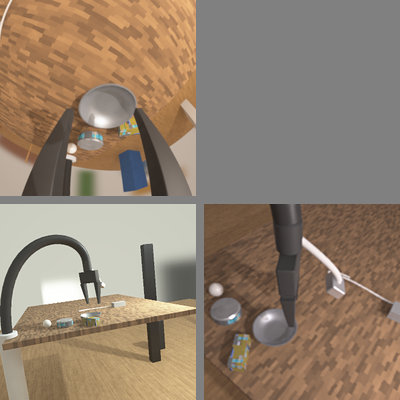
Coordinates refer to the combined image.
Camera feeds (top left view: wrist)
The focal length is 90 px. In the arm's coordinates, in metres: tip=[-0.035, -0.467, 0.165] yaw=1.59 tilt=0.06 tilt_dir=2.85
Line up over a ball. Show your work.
Ball: pixel (71, 148)
Going straight down, the gripper lands at: (101, 86)
Error right in the picture ≈ -0.103 m
Error up in the picture ≈ -0.240 m
Picture right, in the arm's axes = (cos(yaw), sin(yaw)) = (cos(1.59), sin(1.59)) = (-0.019, 1.000)
Picture up, in the arm's axes = (-sin(yaw), cos(yaw)) = (-1.000, -0.019)
Move = error right · picture right + error up · picture up = -0.103 · (-0.019, 1.000) + (-0.240) · (-1.000, -0.019) = (0.242, -0.098) m
Target = tip + move = (-0.035, -0.467) + (0.242, -0.098) = (0.207, -0.565) m
Distance to move = √(0.242² + (-0.098)²) = 0.261 m
Lined up to begin with (within 0.02 m)? 0.261 ≥ 0.02, so no
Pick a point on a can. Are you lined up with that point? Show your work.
Can: pixel (90, 140)
Going straight down, the gripper lands at: (101, 86)
Error right in the picture ≈ -0.029 m
Error up in the picture ≈ -0.165 m
Picture right, in the arm's axes = (cos(yaw), sin(yaw)) = (cos(1.59), sin(1.59)) = (-0.019, 1.000)
Picture up, in the arm's axes = (-sin(yaw), cos(yaw)) = (-1.000, -0.019)
Move = error right · picture right + error up · picture up = -0.029 · (-0.019, 1.000) + (-0.165) · (-1.000, -0.019) = (0.166, -0.026) m
Target = tip + move = (-0.035, -0.467) + (0.166, -0.026) = (0.131, -0.493) m
Distance to move = √(0.166² + (-0.026)²) = 0.168 m
Lined up (within 0.02 m)? 0.168 ≥ 0.02, so no
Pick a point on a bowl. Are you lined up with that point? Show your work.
Bowl: pixel (107, 105)
Going straight down, the gripper lands at: (101, 86)
Error right in the picture ≈ 0.016 m
Error up in the picture ≈ -0.058 m
Picture right, in the arm's axes = (cos(yaw), sin(yaw)) = (cos(1.59), sin(1.59)) = (-0.019, 1.000)
Picture up, in the arm's axes = (-sin(yaw), cos(yaw)) = (-1.000, -0.019)
Move = error right · picture right + error up · picture up = 0.016 · (-0.019, 1.000) + (-0.058) · (-1.000, -0.019) = (0.058, 0.017) m
Target = tip + move = (-0.035, -0.467) + (0.058, 0.017) = (0.023, -0.450) m
Distance to move = √(0.058² + 0.017²) = 0.060 m
Lined up (within 0.02 m)? 0.060 ≥ 0.02, so no
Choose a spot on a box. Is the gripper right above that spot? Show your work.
Box: pixel (128, 128)
Going straight down, the gripper lands at: (101, 86)
Error right in the picture ≈ 0.071 m
Error up in the picture ≈ -0.110 m
Picture right, in the arm's axes = (cos(yaw), sin(yaw)) = (cos(1.59), sin(1.59)) = (-0.019, 1.000)
Picture up, in the arm's axes = (-sin(yaw), cos(yaw)) = (-1.000, -0.019)
Move = error right · picture right + error up · picture up = 0.071 · (-0.019, 1.000) + (-0.110) · (-1.000, -0.019) = (0.109, 0.073) m
Target = tip + move = (-0.035, -0.467) + (0.109, 0.073) = (0.074, -0.394) m
Distance to move = √(0.109² + 0.073²) = 0.131 m
Lined up (within 0.02 m)? 0.131 ≥ 0.02, so no
